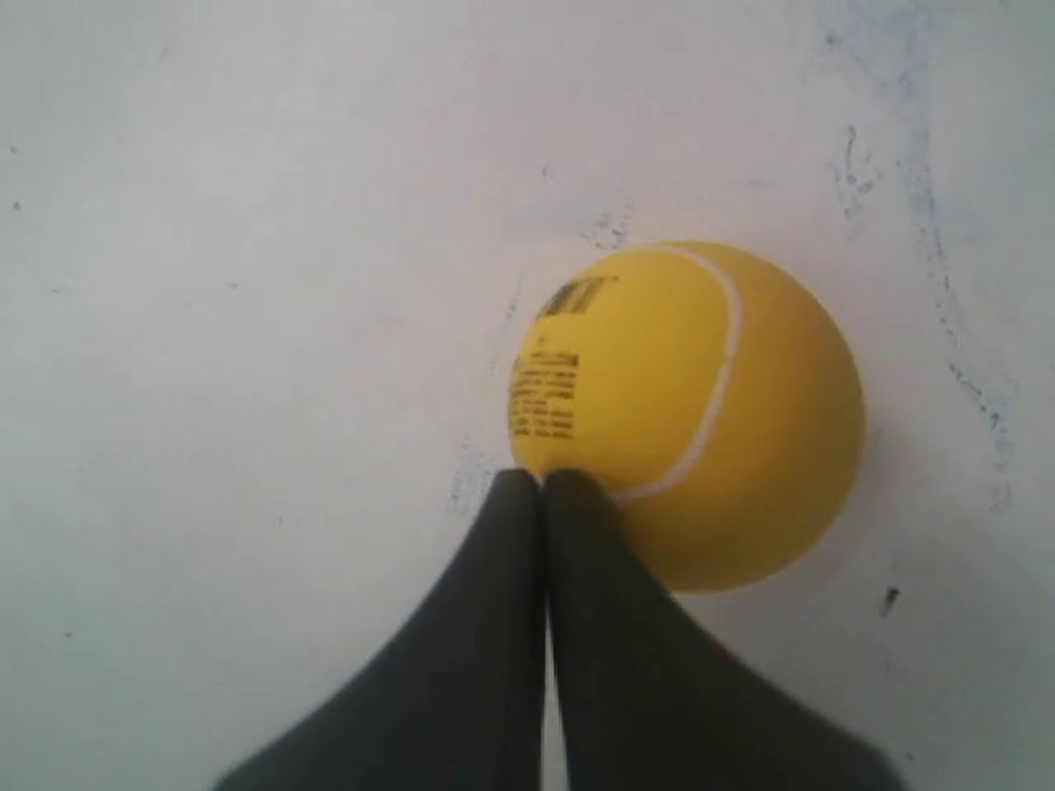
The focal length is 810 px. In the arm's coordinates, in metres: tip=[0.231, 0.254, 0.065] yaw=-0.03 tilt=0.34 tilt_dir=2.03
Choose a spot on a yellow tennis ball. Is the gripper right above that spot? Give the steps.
Yellow tennis ball: at (694, 412)
Going straight down, the gripper lands at: (559, 498)
Error right in the picture ~ 0.024 m
Error up in the picture ~ 0.026 m
Picture right, in the arm's axes = (cos(yaw), sin(yaw)) = (cos(-0.03), sin(-0.03)) = (1.000, -0.030)
Picture up, in the arm's axes = (-sin(yaw), cos(yaw)) = (0.030, 1.000)
Move = error right * picture right + error up * picture up = 0.024 * (1.000, -0.030) + 0.026 * (0.030, 1.000) = (0.025, 0.025) m
Goal = tip + move = (0.231, 0.254) + (0.025, 0.025) = (0.256, 0.279) m
Length of the move = sqrt(0.025**2 + 0.025**2) = 0.035 m
Lined up (within 0.02 m)? 0.035 >= 0.02, so no
